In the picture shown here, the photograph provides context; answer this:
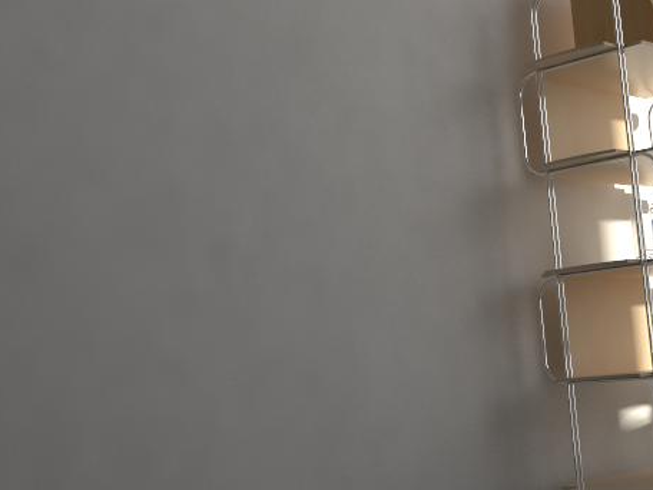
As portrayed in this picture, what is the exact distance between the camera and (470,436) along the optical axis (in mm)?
2889

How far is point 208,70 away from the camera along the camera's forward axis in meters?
2.50

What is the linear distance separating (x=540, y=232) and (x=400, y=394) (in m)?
0.66

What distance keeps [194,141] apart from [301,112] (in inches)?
11.6

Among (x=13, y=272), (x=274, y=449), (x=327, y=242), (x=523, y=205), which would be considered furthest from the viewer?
(x=523, y=205)

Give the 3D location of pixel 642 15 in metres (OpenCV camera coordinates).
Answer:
(0.77, -0.56, 3.02)

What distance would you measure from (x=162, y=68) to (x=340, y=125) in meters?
0.46

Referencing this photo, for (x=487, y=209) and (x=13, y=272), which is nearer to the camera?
(x=13, y=272)

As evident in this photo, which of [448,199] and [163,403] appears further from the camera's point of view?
[448,199]

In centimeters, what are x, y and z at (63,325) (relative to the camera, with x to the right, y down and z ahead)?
(-45, 14, 222)

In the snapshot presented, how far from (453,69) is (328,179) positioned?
527mm

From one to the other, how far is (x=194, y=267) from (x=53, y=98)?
1.35 ft

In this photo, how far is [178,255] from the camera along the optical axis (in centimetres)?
240

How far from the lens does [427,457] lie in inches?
110

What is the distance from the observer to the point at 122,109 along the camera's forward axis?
235 centimetres

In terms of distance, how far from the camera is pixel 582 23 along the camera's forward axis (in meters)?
3.14

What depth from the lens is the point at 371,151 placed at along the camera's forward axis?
2788mm

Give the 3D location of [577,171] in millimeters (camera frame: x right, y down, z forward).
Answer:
(609, -178, 3046)

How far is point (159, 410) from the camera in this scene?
2328 millimetres

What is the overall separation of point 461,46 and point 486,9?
6.2 inches

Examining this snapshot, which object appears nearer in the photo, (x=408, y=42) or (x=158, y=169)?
(x=158, y=169)

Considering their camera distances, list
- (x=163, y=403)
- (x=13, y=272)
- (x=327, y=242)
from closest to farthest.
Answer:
(x=13, y=272) < (x=163, y=403) < (x=327, y=242)

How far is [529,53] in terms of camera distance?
3.23 metres
